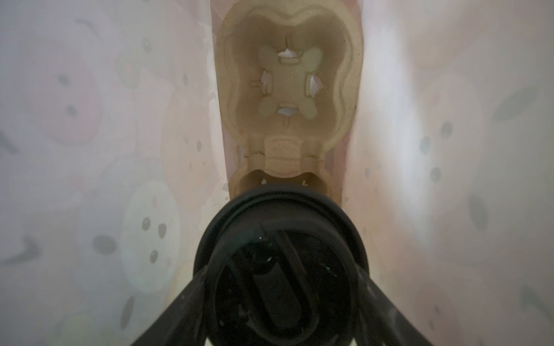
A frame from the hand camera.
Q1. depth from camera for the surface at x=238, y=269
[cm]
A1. 7.7 cm

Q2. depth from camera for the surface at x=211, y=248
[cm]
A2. 9.2 cm

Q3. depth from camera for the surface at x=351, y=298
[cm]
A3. 7.5 cm

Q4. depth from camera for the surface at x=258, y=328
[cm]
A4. 7.7 cm

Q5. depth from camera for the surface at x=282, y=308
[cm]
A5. 7.8 cm

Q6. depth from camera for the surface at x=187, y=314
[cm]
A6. 6.2 cm

